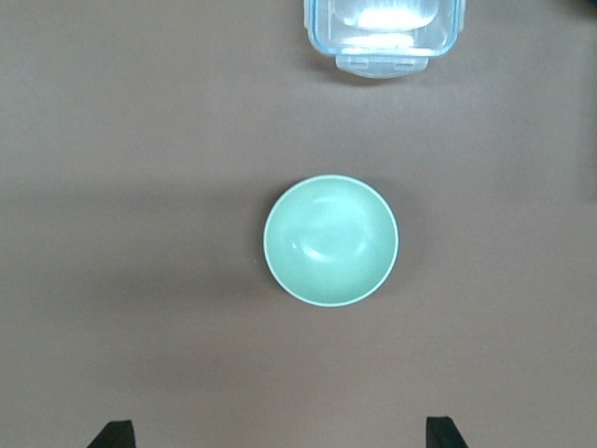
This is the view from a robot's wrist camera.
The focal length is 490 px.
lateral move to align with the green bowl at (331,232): 3.3cm right
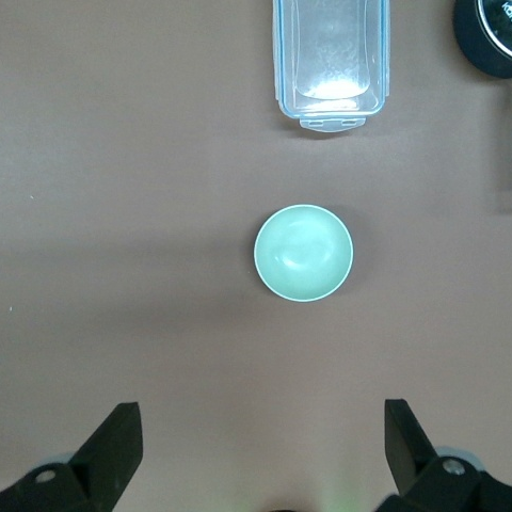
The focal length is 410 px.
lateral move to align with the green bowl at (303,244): 3.4cm right
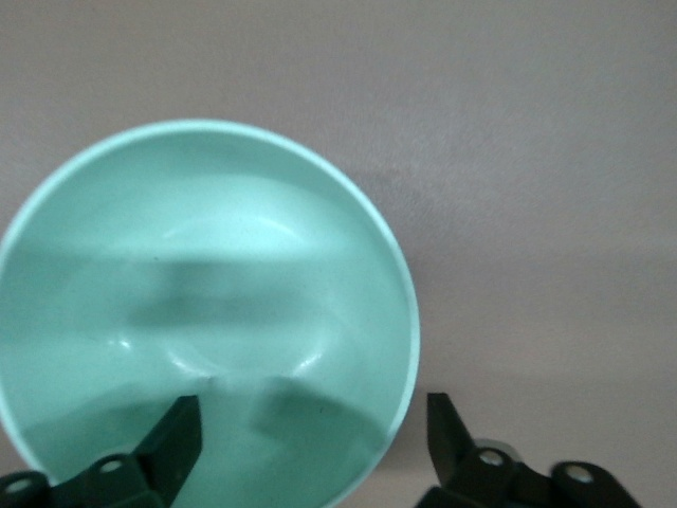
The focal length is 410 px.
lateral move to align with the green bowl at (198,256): 4.9cm left
